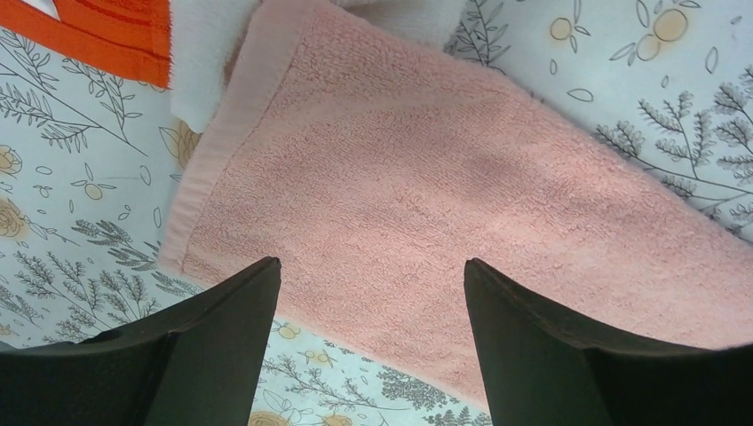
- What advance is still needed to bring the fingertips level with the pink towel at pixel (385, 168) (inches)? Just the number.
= 2.1
